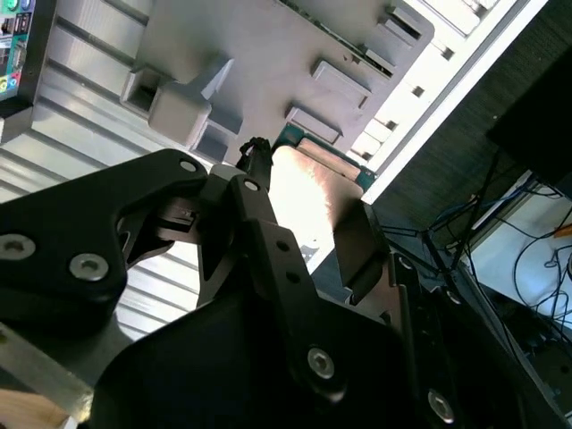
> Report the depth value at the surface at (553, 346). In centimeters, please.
168.6 cm.
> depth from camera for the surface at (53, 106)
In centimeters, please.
34.7 cm.
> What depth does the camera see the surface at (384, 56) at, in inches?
12.4 in.
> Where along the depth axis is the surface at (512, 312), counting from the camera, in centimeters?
163.4 cm.
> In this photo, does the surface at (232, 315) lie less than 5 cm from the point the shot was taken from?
Nope.
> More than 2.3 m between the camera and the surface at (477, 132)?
Nope.
